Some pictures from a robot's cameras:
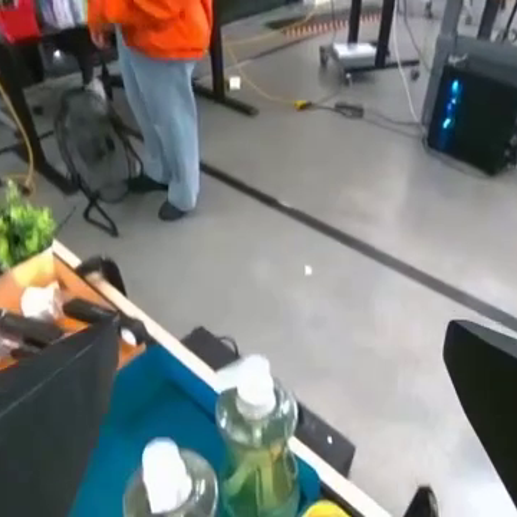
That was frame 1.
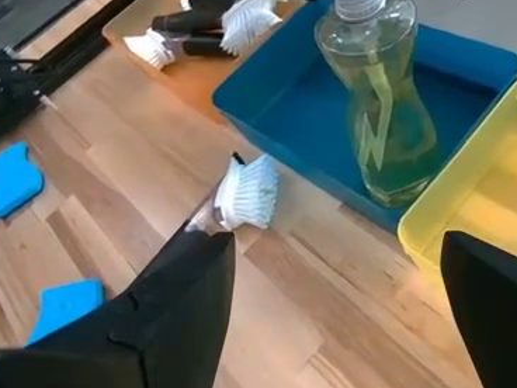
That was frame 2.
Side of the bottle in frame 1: left.
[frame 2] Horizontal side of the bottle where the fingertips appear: left
